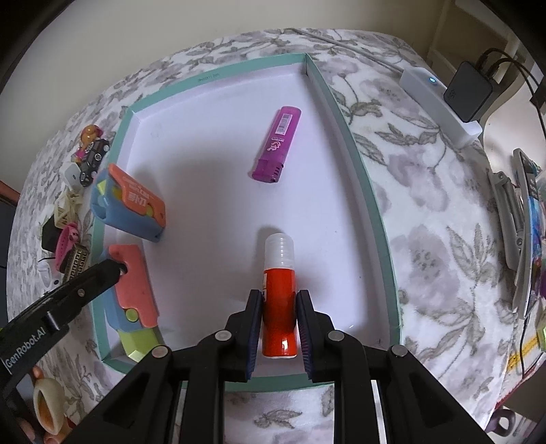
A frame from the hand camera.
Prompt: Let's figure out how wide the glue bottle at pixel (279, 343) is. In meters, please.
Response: Probably around 0.017 meters.

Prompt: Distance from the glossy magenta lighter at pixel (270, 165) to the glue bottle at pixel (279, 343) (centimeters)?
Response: They're about 12.0 centimeters apart.

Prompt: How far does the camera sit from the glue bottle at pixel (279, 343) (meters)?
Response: Depth: 0.106 meters.

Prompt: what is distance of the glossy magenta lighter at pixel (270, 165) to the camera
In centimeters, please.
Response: Roughly 15.0 centimeters.

